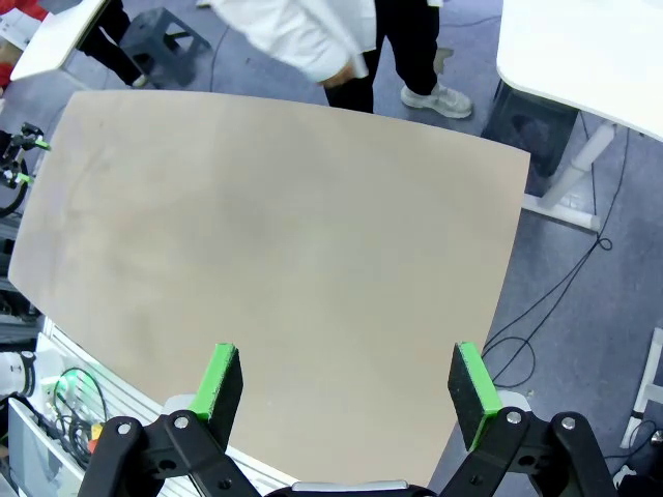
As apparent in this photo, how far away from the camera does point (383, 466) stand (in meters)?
0.49

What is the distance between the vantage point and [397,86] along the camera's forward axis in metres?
1.56

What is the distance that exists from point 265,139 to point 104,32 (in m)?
2.10

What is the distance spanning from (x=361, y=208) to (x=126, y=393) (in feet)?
2.39

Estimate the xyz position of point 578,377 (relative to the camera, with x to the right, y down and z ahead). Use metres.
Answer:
(0.942, 0.460, 1.182)

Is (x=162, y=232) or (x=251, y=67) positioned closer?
(x=162, y=232)

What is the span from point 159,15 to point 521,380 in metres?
2.40

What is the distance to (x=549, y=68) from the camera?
0.54 m

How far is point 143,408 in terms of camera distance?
775 millimetres

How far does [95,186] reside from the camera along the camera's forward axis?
0.74m

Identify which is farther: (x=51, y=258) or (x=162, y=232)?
(x=51, y=258)

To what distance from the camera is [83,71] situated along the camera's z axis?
228.5cm

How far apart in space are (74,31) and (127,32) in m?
0.72

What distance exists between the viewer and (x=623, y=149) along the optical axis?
48.98 inches

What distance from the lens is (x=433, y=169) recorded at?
1.819 ft

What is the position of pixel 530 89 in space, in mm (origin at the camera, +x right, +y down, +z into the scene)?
(342, -293, 545)

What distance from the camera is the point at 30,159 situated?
225.2 cm

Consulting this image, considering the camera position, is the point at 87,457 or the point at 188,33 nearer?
the point at 87,457

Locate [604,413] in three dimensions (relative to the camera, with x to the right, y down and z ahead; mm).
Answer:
(1073, 618, 1122)

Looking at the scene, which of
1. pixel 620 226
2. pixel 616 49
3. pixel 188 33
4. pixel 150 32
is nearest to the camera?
pixel 616 49

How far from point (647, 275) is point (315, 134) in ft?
4.76

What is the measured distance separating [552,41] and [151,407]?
1159 millimetres

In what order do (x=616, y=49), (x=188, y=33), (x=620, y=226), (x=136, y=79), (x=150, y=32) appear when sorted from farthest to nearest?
(x=136, y=79) → (x=188, y=33) → (x=150, y=32) → (x=620, y=226) → (x=616, y=49)
